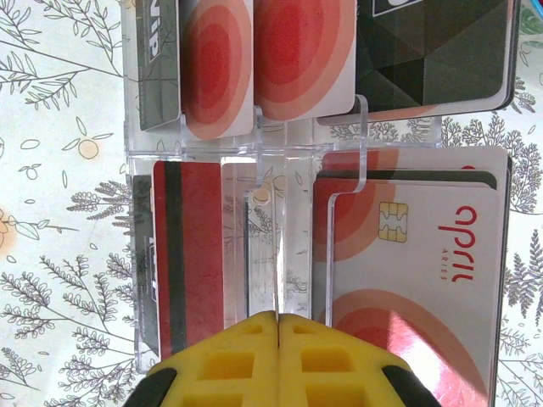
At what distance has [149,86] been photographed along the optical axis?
0.483ft

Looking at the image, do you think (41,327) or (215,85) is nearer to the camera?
(215,85)

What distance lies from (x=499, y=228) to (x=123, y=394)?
0.195 metres

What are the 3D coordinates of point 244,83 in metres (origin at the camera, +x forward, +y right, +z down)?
(0.109, -0.010, -0.040)

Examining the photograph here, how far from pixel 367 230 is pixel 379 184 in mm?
14

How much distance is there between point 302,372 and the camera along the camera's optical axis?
61 millimetres

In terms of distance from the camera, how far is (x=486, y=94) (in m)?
0.078

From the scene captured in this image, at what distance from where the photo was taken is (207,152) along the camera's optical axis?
6.80 inches

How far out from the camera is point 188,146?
0.169 meters

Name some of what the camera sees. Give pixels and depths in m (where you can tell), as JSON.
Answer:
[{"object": "tray", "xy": [279, 170], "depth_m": 0.181}, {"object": "pale chip card", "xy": [408, 254], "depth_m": 0.091}, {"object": "red-striped card", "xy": [190, 254]}, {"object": "black card", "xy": [441, 52], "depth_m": 0.084}]

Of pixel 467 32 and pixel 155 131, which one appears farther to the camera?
pixel 155 131

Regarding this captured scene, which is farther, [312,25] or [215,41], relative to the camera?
[215,41]

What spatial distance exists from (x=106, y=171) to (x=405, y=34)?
0.145 meters

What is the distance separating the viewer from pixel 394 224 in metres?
0.093

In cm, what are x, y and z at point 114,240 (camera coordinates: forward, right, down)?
(16.9, -8.2, 1.9)

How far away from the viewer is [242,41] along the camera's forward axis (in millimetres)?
109

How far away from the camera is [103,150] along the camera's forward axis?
16.4 centimetres

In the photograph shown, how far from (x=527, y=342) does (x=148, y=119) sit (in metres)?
0.284
